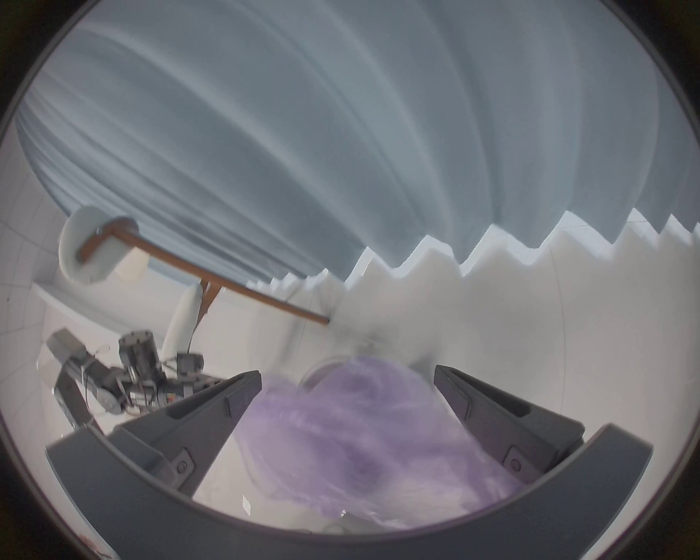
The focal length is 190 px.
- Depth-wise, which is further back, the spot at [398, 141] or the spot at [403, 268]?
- The more distant is the spot at [403, 268].
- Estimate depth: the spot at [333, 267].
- Somewhere near 59.0 centimetres.
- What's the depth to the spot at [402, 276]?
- 54.7 centimetres, roughly.
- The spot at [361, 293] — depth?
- It's 62.2 centimetres away.
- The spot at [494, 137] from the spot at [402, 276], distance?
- About 40.9 centimetres, straight-line.
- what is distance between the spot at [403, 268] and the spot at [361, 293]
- The distance is about 16.0 centimetres.
